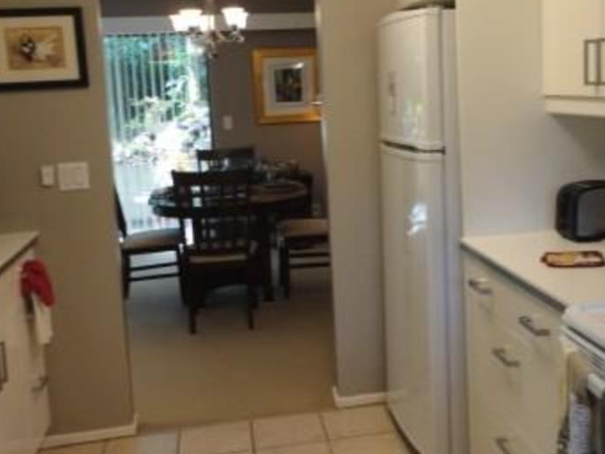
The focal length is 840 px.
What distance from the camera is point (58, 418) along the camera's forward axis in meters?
3.70

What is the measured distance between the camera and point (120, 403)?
12.2ft

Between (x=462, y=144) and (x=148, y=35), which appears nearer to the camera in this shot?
(x=462, y=144)

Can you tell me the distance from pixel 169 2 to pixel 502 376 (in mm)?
5570

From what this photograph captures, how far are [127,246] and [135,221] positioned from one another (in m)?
2.45

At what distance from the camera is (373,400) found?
3779 millimetres

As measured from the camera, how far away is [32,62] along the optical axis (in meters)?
3.46

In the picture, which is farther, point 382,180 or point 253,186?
point 253,186

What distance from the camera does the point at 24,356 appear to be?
325cm

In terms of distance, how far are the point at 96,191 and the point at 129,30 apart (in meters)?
3.97

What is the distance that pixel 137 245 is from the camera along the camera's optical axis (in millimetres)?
5483

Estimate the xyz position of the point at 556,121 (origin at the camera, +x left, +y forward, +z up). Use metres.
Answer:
(-0.88, 2.80, 0.37)

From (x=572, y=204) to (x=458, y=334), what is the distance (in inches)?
24.9

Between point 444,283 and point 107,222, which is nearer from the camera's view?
point 444,283

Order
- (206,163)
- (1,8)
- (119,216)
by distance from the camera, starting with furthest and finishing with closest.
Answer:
(206,163) > (119,216) > (1,8)

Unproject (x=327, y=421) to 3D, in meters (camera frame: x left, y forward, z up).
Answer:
(-0.11, 3.65, -0.83)

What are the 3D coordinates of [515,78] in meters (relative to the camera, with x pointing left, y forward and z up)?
(-0.72, 2.77, 0.51)

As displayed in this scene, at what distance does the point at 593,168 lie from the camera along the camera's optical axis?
2.85m

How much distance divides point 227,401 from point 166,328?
4.20 ft

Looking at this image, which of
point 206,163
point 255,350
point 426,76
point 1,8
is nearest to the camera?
point 426,76

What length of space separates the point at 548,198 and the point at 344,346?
4.16ft

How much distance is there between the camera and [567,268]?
2.33m

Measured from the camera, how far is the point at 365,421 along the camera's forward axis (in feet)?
11.9
